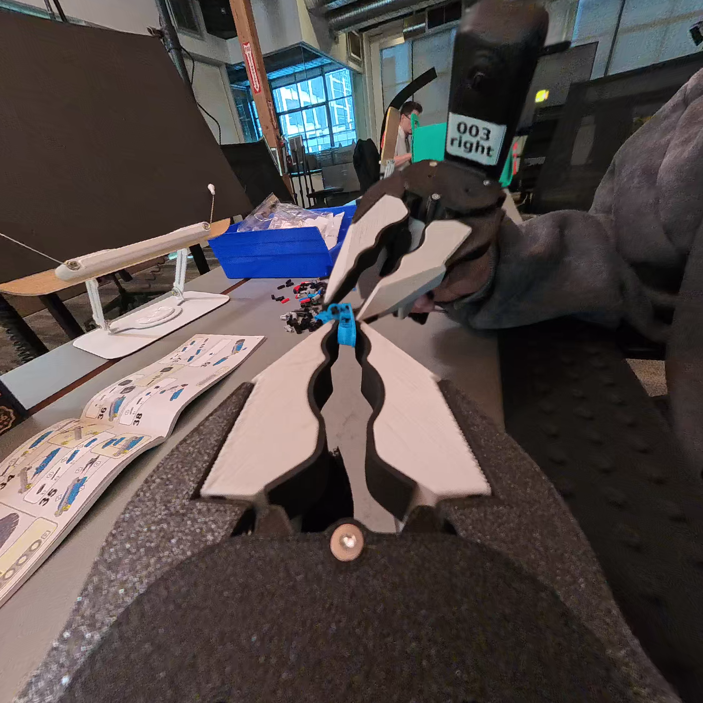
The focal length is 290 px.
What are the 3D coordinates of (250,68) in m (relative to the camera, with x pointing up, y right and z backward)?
(3.457, -1.233, -3.605)

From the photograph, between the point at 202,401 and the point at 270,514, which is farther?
the point at 202,401

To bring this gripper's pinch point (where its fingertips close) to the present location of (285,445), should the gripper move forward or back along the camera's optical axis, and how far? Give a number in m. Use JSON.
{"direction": "back", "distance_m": 0.079}

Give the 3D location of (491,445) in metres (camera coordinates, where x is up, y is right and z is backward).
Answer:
(-0.024, 0.035, -0.074)

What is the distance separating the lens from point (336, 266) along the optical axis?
0.179 m

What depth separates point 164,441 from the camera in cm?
27.9

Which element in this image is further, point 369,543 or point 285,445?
point 285,445

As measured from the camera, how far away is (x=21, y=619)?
0.172 meters

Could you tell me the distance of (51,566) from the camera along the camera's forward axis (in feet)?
0.641

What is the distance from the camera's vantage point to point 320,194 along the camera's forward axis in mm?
1809

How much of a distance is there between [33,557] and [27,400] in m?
0.270

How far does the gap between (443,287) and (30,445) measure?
0.411 meters

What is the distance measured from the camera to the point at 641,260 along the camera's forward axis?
0.272 metres

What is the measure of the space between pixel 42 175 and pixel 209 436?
48.9 cm

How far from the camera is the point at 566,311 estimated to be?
0.296 meters

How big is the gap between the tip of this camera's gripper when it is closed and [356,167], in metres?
3.444

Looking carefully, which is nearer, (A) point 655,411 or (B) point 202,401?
(A) point 655,411

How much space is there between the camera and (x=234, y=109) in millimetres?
4953

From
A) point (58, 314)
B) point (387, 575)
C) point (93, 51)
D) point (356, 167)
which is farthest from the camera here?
point (356, 167)

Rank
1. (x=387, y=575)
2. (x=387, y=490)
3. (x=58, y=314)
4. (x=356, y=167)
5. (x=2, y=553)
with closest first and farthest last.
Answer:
(x=387, y=575) < (x=387, y=490) < (x=2, y=553) < (x=58, y=314) < (x=356, y=167)

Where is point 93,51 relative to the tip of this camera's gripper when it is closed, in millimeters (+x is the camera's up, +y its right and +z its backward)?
(404, -360, -259)

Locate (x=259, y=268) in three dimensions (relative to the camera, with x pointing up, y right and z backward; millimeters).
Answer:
(180, -201, -643)

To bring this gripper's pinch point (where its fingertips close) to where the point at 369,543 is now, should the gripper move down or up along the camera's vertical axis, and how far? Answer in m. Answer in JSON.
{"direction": "down", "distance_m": 0.048}

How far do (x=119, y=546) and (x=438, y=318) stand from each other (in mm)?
392

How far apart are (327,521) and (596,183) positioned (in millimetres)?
1480

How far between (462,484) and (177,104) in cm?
68.6

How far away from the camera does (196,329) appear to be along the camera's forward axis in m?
0.481
